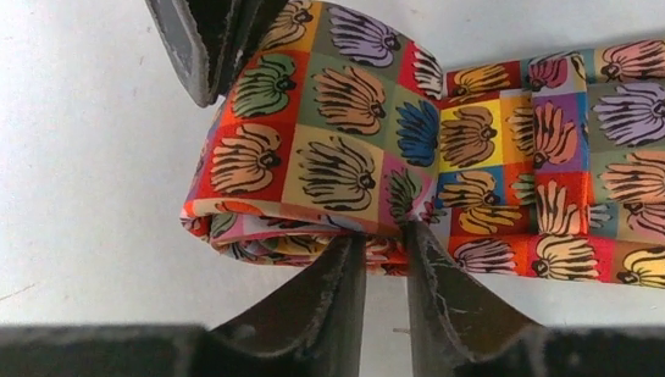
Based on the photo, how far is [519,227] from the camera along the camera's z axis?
13.8 centimetres

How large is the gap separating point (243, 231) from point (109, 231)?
4.54 inches

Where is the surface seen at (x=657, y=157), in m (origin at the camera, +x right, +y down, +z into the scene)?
(0.079, -0.007, 0.119)

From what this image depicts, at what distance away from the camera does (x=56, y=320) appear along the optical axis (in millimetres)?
227

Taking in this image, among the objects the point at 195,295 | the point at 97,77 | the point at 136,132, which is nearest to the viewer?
the point at 195,295

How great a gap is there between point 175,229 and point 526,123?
13.6 cm

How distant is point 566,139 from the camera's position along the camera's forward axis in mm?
126

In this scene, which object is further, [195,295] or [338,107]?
[195,295]

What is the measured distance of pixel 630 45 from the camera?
0.447 feet

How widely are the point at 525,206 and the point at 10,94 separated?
0.266m

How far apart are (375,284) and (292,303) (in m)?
0.077

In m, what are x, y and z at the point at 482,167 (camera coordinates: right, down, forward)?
(0.042, -0.006, 0.142)

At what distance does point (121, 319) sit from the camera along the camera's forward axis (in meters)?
0.210

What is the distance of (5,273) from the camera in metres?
0.250

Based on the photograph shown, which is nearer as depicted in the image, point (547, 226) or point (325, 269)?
point (325, 269)

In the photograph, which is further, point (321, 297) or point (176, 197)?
point (176, 197)

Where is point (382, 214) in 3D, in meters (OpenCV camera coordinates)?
(0.012, 0.006, 0.123)

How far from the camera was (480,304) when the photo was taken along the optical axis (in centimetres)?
8.5

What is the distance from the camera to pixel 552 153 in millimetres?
128

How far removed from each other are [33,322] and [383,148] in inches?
7.30

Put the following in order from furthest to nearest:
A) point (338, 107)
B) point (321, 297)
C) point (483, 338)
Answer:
point (338, 107), point (321, 297), point (483, 338)

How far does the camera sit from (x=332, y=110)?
12.2 centimetres

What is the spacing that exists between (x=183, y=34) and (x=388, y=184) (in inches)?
2.32
